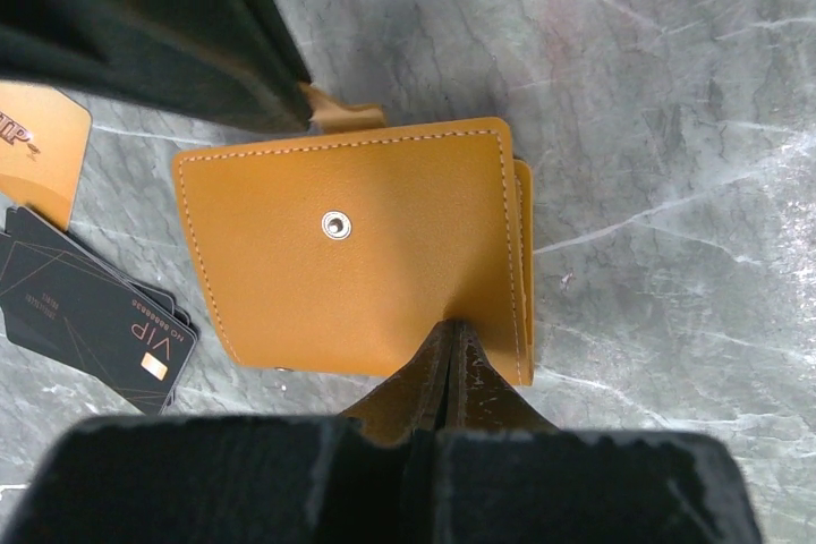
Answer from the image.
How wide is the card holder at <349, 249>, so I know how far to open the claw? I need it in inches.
4.2
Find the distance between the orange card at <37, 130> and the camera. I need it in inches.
7.0
